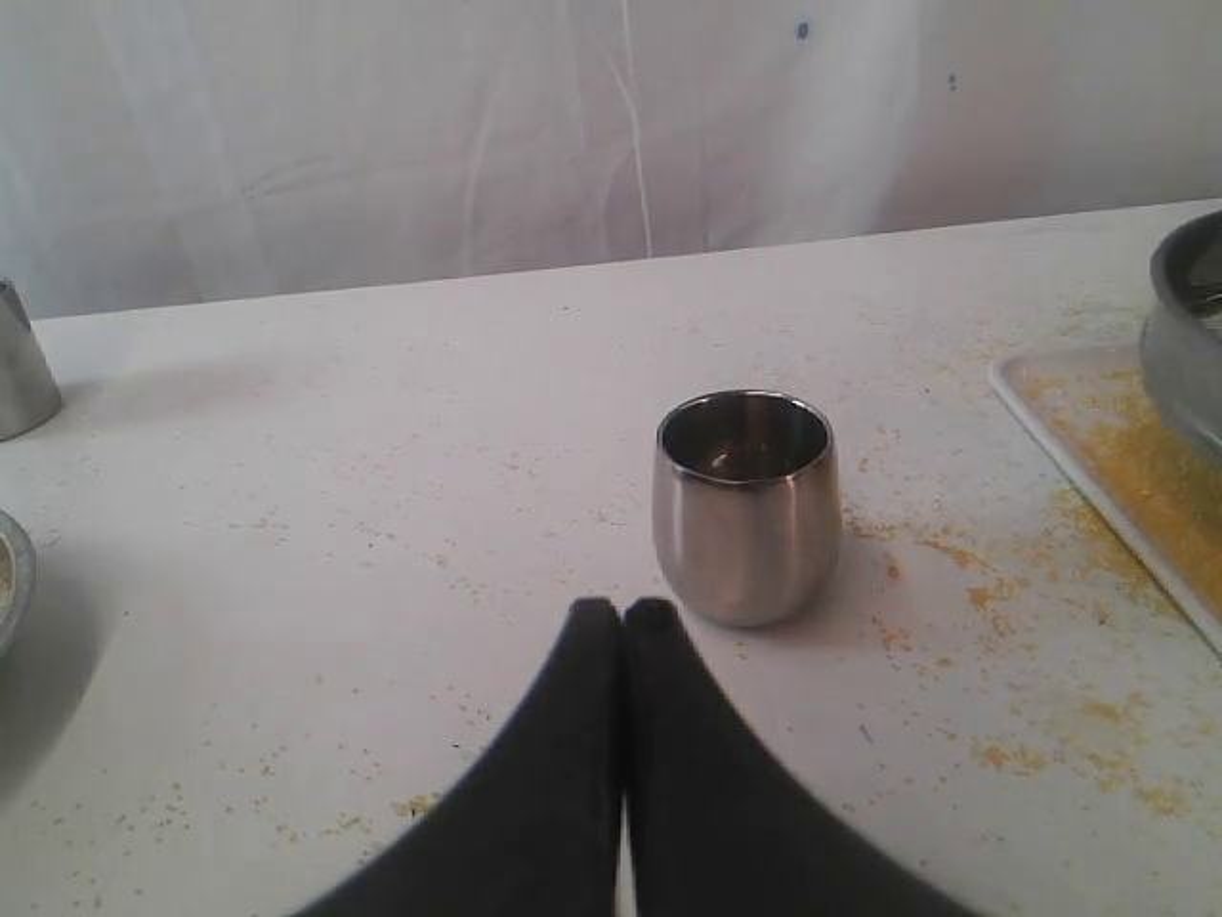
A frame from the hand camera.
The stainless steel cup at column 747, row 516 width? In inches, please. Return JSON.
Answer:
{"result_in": 2.7}
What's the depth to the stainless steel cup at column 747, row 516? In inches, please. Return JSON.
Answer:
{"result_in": 13.2}
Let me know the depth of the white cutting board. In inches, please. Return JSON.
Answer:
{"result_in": 19.7}
